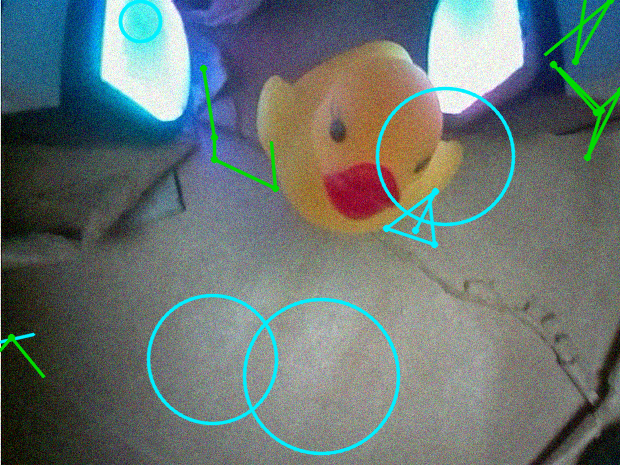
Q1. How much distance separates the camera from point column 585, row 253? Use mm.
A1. 67 mm.

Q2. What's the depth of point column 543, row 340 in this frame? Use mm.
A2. 66 mm.

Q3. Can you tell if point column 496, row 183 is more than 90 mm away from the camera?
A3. No.

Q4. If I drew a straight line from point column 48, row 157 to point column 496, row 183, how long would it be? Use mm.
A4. 94 mm.

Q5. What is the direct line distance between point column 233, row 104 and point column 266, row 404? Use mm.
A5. 61 mm.

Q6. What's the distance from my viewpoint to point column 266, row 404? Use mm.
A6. 63 mm.

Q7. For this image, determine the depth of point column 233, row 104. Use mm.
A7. 64 mm.

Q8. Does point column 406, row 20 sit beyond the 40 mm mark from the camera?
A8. Yes.

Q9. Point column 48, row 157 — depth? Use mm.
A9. 61 mm.

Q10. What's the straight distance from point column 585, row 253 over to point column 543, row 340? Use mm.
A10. 22 mm.

